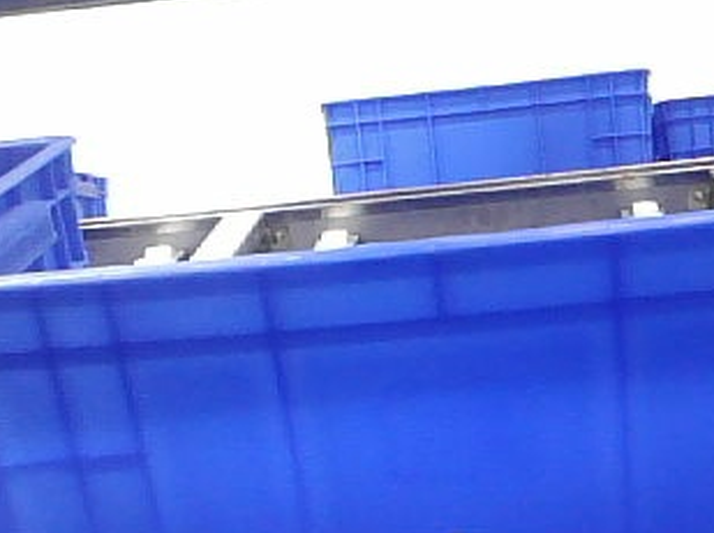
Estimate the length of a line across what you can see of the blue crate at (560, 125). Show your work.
Physical size ~ 41.3 cm
Edges: (330, 149), (647, 115)
Size in the image = sqrt((647 - 330)**2 + (149 - 115)**2) = 319 px
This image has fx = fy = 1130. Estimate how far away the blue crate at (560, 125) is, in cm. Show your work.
Depth = focal length * physical size / size in the image = 1130 * 41.3 / 319 = 146.3 cm
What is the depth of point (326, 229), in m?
1.132
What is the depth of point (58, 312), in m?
0.461
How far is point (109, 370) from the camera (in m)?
0.468
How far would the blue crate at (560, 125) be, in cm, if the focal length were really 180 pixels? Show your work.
Depth = focal length * physical size / size in the image = 180 * 41.3 / 319 = 23.3 cm
